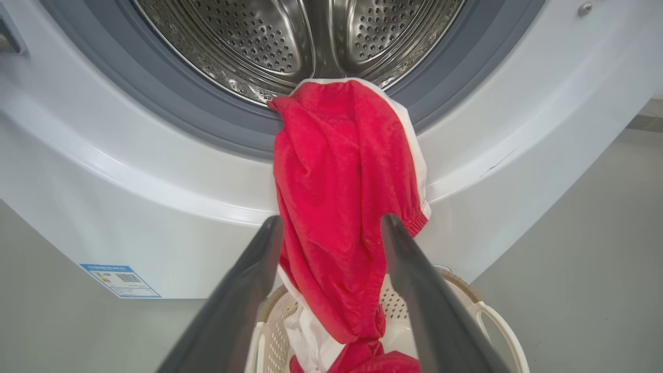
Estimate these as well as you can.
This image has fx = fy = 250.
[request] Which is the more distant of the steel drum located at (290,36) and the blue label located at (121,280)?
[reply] steel drum
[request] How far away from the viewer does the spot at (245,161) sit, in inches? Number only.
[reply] 9.0
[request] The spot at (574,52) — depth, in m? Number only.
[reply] 0.172
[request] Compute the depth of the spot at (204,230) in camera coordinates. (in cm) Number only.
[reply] 26.8
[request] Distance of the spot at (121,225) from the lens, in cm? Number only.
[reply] 25.7
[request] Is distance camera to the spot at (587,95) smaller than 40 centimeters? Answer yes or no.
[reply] Yes
